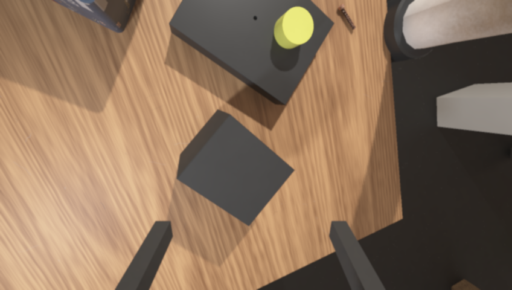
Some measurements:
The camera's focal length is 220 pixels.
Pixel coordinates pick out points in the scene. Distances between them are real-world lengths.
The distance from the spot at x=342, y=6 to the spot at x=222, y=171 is 10.1in.
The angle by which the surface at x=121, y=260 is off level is 0°.
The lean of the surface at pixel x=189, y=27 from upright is 90°.
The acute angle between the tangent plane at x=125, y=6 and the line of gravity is 0°.
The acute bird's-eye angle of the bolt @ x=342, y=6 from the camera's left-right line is 46°.
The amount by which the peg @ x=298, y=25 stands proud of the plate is 0.9in.
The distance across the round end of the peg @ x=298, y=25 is 1.3in.
